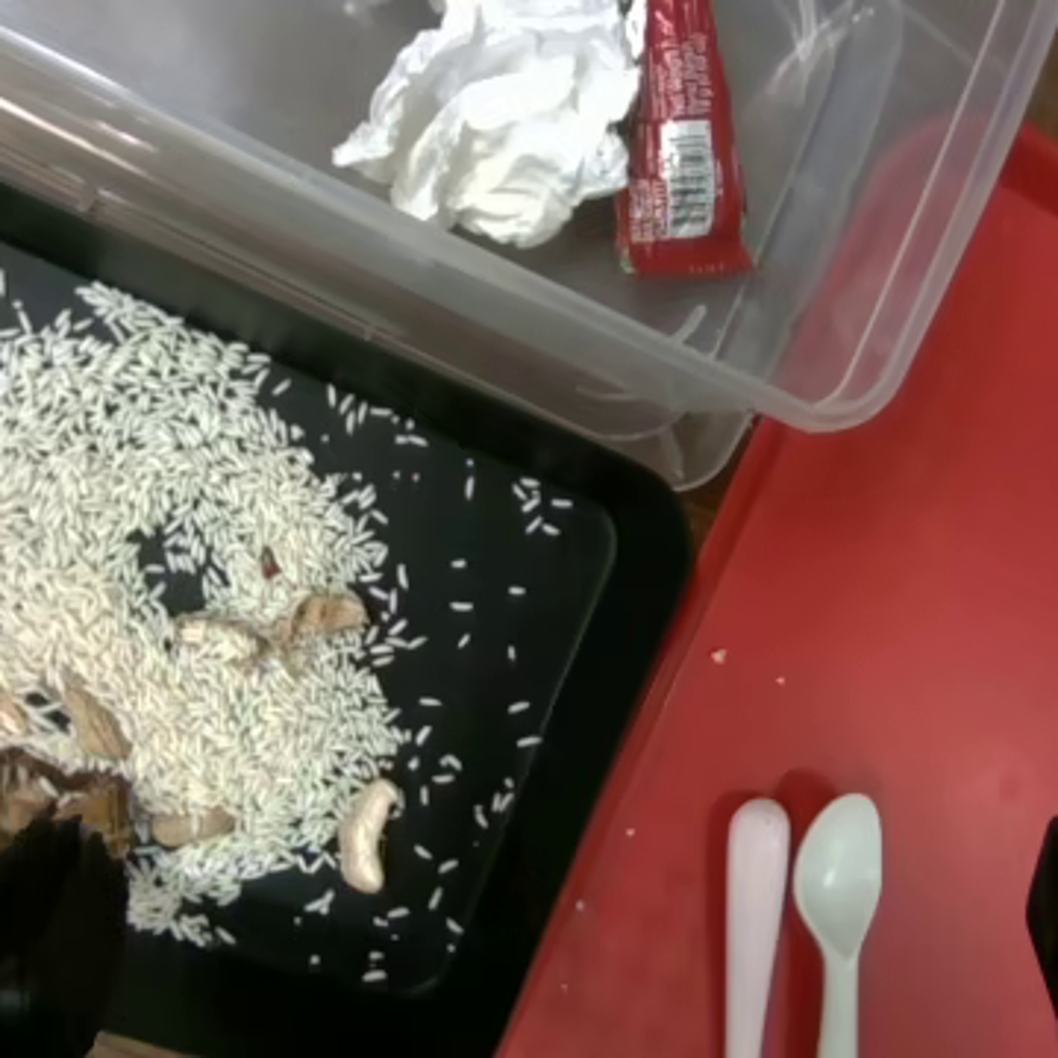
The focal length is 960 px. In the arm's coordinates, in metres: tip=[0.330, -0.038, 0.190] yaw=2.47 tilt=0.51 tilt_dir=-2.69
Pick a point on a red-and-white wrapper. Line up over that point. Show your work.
Red-and-white wrapper: pixel (683, 201)
Where the gripper would land: (415, 644)
Offset right in the image ≈ 0.074 m
Offset up in the image ≈ 0.132 m
Image right, in the arm's axes = (cos(yaw), sin(yaw)) = (cos(2.47), sin(2.47)) = (-0.783, 0.622)
Image up, in the arm's axes = (-sin(yaw), cos(yaw)) = (-0.622, -0.783)
Move = offset right × image right + offset up × image up = 0.074 × (-0.783, 0.622) + 0.132 × (-0.622, -0.783) = (-0.140, -0.057) m
Target = tip + move = (0.330, -0.038) + (-0.140, -0.057) = (0.190, -0.095) m
Distance to move = √((-0.140)² + (-0.057)²) = 0.151 m
Lined up before moving (within 0.02 m)? 0.151 ≥ 0.02, so no
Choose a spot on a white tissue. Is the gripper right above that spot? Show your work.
White tissue: pixel (489, 142)
Where the gripper would land: (415, 644)
Offset right in the image ≈ 0.016 m
Offset up in the image ≈ 0.141 m
Image right, in the arm's axes = (cos(yaw), sin(yaw)) = (cos(2.47), sin(2.47)) = (-0.783, 0.622)
Image up, in the arm's axes = (-sin(yaw), cos(yaw)) = (-0.622, -0.783)
Move = offset right × image right + offset up × image up = 0.016 × (-0.783, 0.622) + 0.141 × (-0.622, -0.783) = (-0.100, -0.100) m
Target = tip + move = (0.330, -0.038) + (-0.100, -0.100) = (0.230, -0.138) m
Distance to move = √((-0.100)² + (-0.100)²) = 0.141 m
Lined up (within 0.02 m)? 0.141 ≥ 0.02, so no
